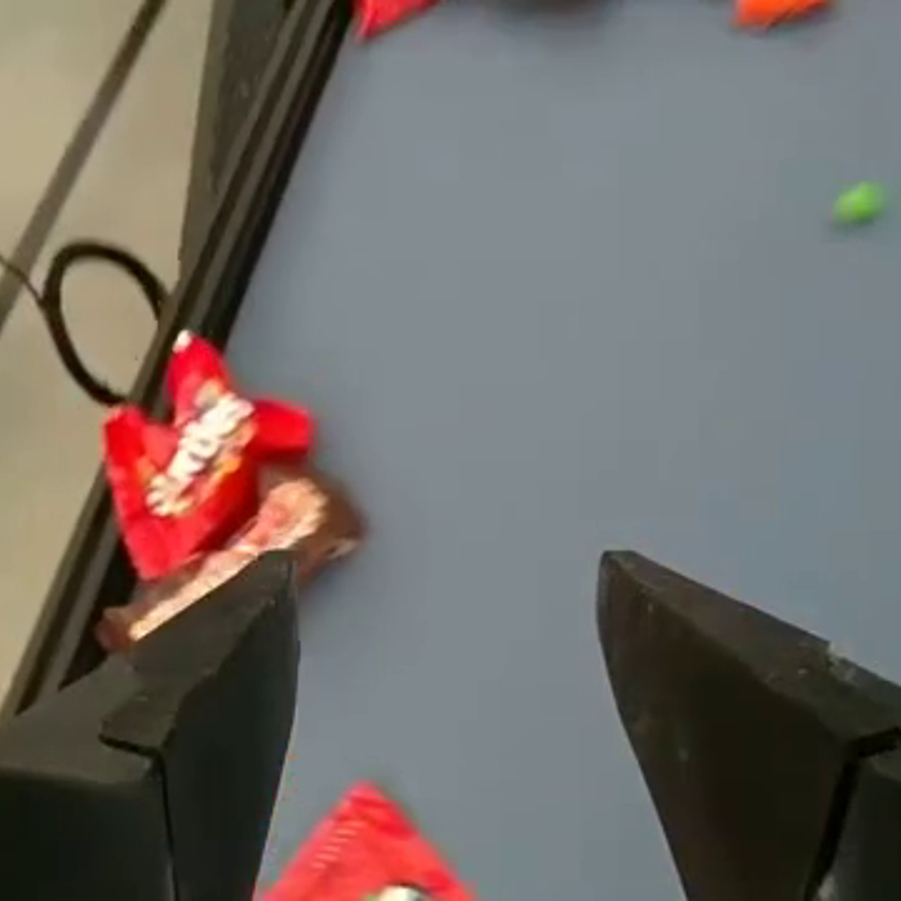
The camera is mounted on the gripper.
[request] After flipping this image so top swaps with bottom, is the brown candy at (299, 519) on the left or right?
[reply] Left.
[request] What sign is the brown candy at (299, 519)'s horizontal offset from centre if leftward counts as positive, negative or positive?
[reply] Positive.
